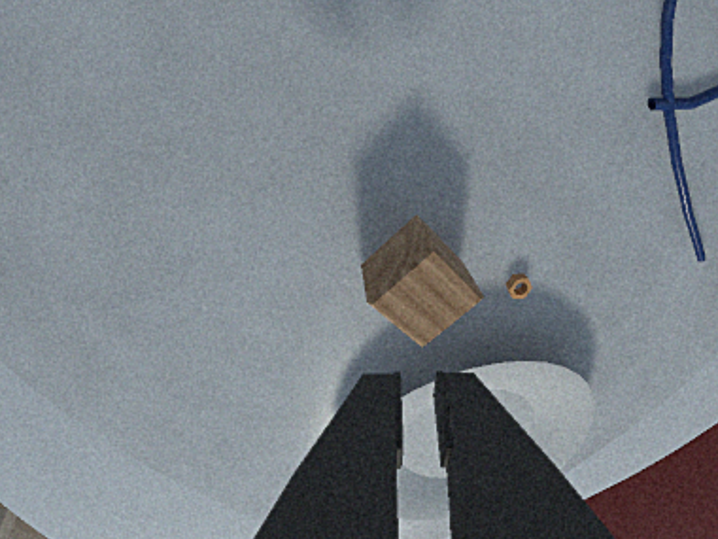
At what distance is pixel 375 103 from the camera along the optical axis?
0.128m

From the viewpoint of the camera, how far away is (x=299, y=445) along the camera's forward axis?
208 mm

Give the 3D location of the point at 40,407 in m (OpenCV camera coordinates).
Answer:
(-0.200, 0.086, 0.190)

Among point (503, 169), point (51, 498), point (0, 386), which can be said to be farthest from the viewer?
point (51, 498)

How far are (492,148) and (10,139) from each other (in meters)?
0.193

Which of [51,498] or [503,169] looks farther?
[51,498]

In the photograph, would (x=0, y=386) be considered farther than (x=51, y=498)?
No

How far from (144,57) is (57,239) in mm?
85

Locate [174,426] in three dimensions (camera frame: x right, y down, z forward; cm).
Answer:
(-10.1, 8.5, 19.6)

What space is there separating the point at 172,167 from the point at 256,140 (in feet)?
0.107

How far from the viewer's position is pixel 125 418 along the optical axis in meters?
0.193

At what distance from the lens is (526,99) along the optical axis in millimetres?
130

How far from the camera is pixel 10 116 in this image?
11.3 cm

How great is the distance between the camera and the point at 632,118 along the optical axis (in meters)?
0.133

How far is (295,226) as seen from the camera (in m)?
0.148

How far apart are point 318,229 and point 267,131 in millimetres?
40

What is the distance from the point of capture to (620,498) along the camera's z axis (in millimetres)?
423
